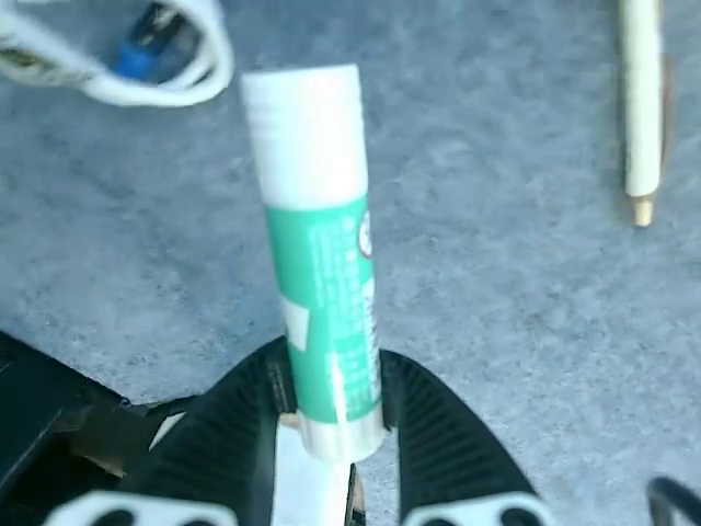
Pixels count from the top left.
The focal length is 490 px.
Point <156, 145> — depth? -> That's 7.4 inches.
Kindly provide the distance between point <676, 467> and point <246, 175>. -> I get 10.0 inches.
How far from the camera would you say point <202, 465> is? -> It's about 3.3 inches away.
